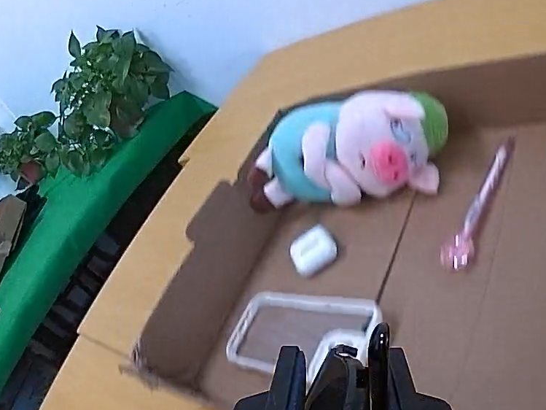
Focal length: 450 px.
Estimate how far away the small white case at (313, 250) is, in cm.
41.3
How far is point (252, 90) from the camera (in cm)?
89.6
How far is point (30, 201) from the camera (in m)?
1.361
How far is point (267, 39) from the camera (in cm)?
99.5
